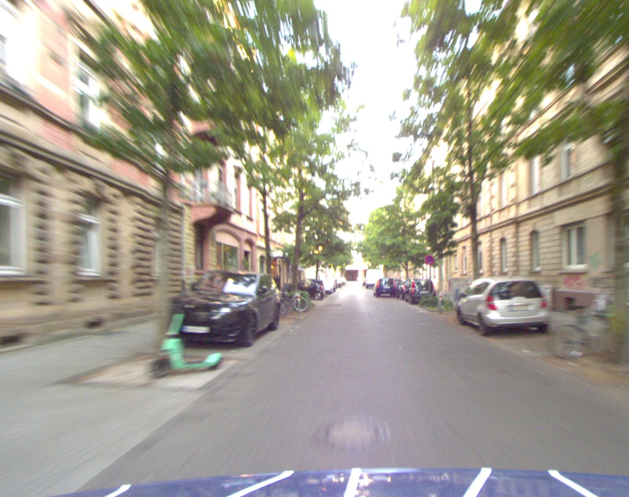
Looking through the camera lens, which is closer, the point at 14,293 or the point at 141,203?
the point at 14,293

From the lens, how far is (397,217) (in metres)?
31.3

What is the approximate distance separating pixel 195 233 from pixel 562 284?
15.9 meters

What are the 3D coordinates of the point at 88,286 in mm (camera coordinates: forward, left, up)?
(10319, 5544, -997)

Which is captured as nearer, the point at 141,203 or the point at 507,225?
the point at 141,203

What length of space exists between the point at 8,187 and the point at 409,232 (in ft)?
88.4

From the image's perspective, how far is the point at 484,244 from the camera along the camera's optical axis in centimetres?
2286

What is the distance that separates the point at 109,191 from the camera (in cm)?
1135

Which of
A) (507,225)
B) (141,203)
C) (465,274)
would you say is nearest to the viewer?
(141,203)

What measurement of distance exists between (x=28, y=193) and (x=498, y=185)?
20145 millimetres

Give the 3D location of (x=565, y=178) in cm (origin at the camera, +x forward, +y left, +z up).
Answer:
(1437, -997, 277)

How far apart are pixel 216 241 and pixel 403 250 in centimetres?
1585

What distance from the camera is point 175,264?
50.0 ft

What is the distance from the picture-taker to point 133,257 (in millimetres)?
12273

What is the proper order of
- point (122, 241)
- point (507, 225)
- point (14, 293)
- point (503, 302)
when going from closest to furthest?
point (14, 293) → point (503, 302) → point (122, 241) → point (507, 225)

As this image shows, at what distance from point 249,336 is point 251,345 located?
26 centimetres

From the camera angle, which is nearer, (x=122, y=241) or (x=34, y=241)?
(x=34, y=241)

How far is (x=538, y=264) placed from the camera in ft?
55.0

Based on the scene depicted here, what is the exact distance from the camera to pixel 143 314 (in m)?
12.8

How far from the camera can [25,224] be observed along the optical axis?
8.63 m

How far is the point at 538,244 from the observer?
1691cm

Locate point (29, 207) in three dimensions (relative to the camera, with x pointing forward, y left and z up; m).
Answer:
(8.68, 5.71, 0.80)

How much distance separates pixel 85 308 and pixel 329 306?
46.4 feet
